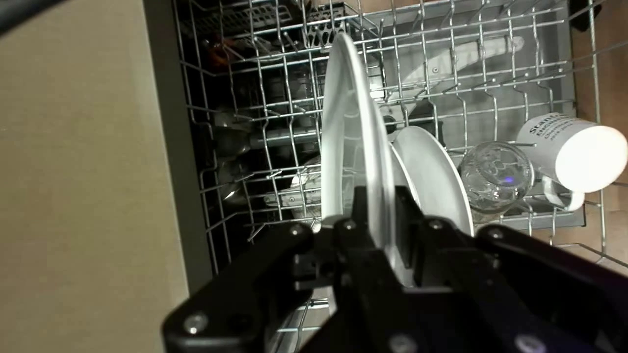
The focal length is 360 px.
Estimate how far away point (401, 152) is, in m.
0.47
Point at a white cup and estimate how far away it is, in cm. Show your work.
Pixel: (579, 155)
Edges: (558, 113), (597, 190)
Size in the image = √((597 − 558)² + (190 − 113)²) = 86 px
True size ≈ 10.7 cm
Depth = focal length × true size / size in the image = 360 × 10.7 / 86 = 44.8 cm
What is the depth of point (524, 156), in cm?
40.2
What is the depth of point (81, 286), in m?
0.28
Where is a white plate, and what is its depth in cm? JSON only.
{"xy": [432, 173], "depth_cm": 40.8}
